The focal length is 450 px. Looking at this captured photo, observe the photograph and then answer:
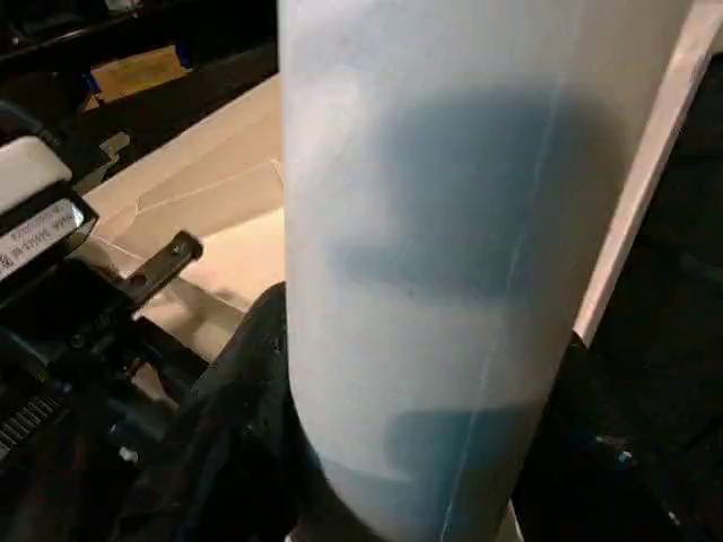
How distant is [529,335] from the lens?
0.187 feet

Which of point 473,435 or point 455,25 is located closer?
point 455,25

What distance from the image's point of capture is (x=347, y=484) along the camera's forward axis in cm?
6.9

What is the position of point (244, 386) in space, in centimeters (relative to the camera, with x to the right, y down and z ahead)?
(-1.7, 1.7, 6.7)

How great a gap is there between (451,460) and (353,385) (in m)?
0.019

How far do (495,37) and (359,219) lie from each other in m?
0.023

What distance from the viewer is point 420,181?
1.85 inches

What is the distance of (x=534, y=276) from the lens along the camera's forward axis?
0.173 ft

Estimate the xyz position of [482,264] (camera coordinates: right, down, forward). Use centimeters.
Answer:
(1.4, -0.1, 5.1)

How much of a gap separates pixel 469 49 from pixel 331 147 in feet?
0.057

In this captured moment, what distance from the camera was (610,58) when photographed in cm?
4.3

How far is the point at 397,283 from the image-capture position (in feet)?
0.174

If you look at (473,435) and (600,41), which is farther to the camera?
(473,435)

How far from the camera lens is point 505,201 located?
0.156ft

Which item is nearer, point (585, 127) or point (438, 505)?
point (585, 127)

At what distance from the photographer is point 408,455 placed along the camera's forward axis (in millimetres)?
63

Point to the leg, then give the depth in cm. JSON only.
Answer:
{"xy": [452, 225], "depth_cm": 4.9}

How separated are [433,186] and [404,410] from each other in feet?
0.100
